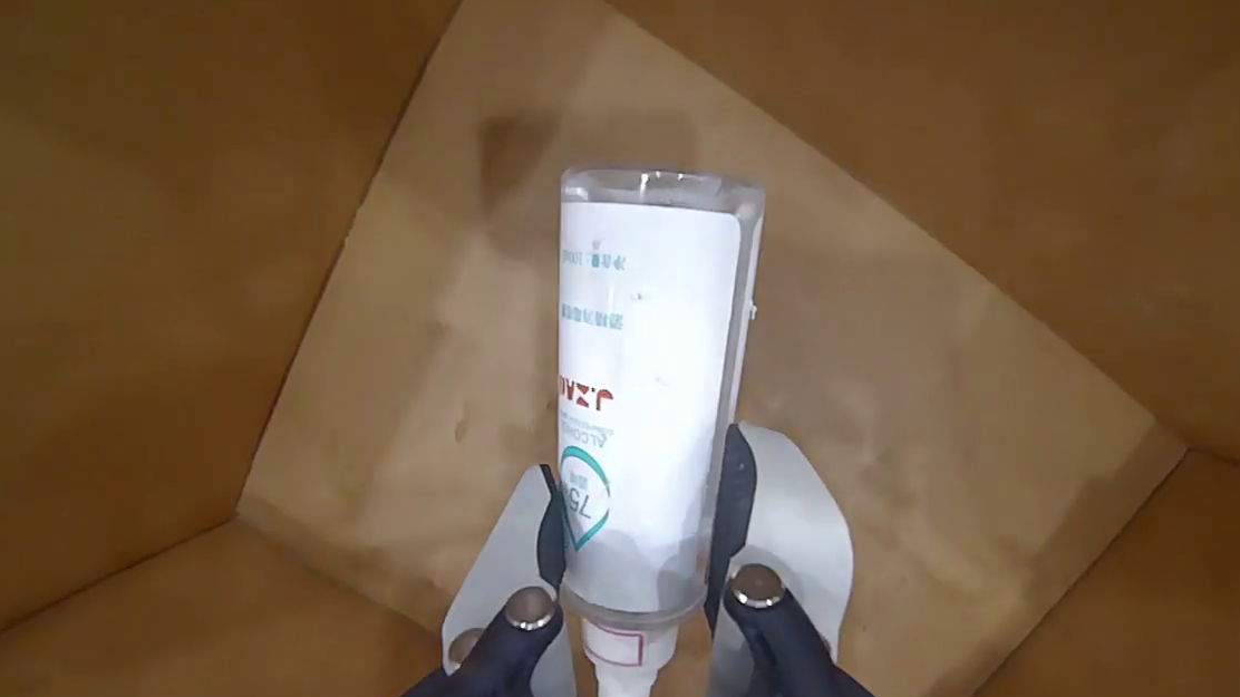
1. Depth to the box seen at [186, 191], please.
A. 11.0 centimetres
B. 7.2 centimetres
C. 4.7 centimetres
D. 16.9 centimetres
A
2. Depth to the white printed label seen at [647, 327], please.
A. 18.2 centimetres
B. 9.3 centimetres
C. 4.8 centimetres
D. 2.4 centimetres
B
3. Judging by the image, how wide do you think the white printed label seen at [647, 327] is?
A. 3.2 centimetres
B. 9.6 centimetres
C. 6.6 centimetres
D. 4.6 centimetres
A
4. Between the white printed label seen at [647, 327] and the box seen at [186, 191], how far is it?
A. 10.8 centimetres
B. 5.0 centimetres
A
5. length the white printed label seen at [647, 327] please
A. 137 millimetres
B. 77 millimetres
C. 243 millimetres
B
